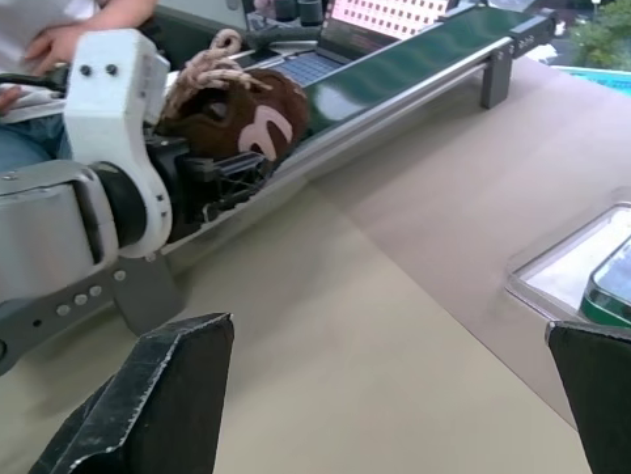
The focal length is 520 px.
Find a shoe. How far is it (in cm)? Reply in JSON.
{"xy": [227, 110], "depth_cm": 33.5}
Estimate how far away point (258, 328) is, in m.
0.37
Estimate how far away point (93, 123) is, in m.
0.26
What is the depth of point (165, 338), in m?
0.08
